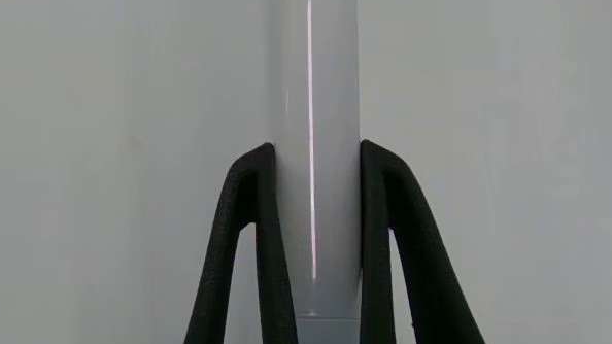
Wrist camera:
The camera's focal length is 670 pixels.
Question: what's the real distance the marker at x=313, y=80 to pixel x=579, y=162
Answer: 10.2 cm

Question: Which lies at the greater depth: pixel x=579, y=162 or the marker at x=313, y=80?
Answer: pixel x=579, y=162

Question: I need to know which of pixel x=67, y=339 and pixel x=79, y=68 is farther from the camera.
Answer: pixel x=79, y=68

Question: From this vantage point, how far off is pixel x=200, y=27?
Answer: 21.6 cm

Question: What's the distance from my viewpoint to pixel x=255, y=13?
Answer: 21.7 cm

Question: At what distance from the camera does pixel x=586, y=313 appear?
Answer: 18.5 cm

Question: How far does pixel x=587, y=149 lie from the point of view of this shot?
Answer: 20.2 cm

